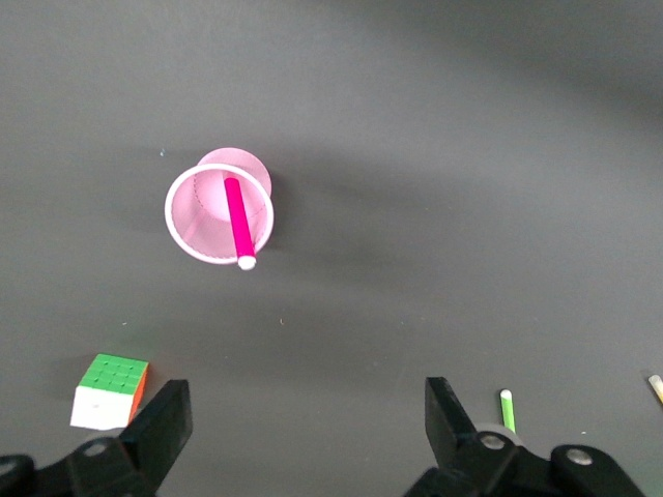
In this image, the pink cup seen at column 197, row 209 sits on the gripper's left.
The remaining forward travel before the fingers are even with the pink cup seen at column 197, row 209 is 0.245 metres.
